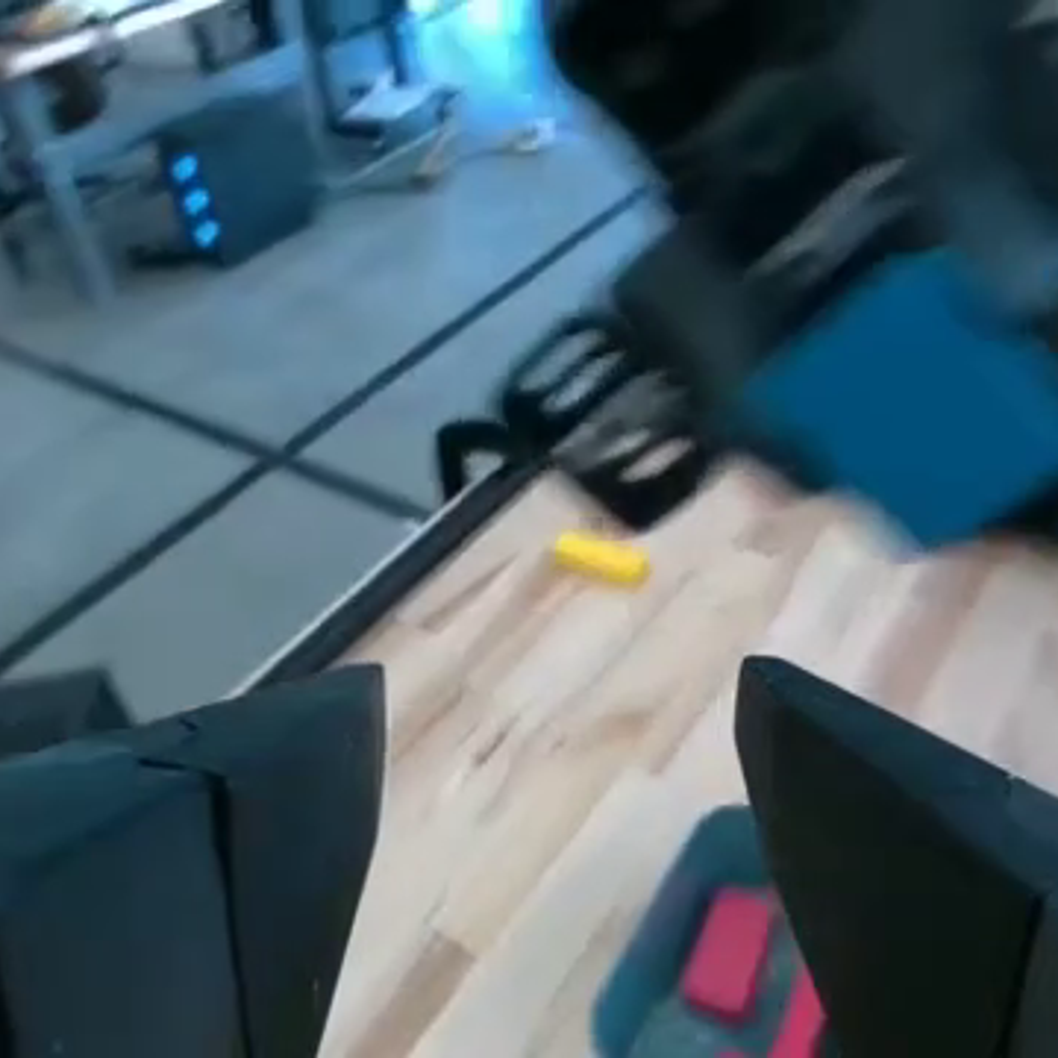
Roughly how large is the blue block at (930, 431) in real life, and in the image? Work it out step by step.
Real size ≈ 4.1 cm
Opposite edges: (830, 311), (1001, 517)
Size in pixels = √((1001 − 830)² + (517 − 311)²) = 268 px
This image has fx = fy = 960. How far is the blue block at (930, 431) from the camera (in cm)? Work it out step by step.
Distance = focal length × real size / size in pixels = 960 × 4.1 / 268 = 14.7 cm
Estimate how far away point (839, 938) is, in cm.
8.2
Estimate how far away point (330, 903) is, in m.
0.083
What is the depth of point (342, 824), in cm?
8.6
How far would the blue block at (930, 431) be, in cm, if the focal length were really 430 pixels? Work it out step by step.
Distance = focal length × real size / size in pixels = 430 × 4.1 / 268 = 6.6 cm
